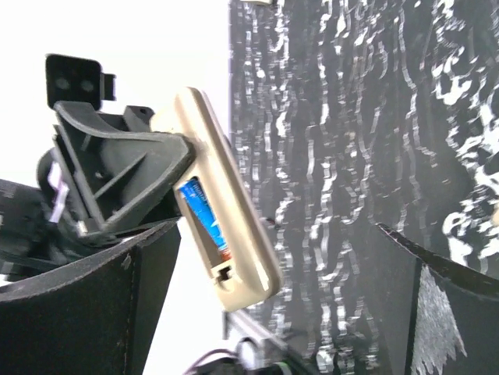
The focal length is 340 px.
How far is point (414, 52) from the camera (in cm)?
32.1
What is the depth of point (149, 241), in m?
0.120
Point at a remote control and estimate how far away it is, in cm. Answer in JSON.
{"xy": [243, 227], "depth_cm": 18.0}
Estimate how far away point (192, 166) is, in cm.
19.1
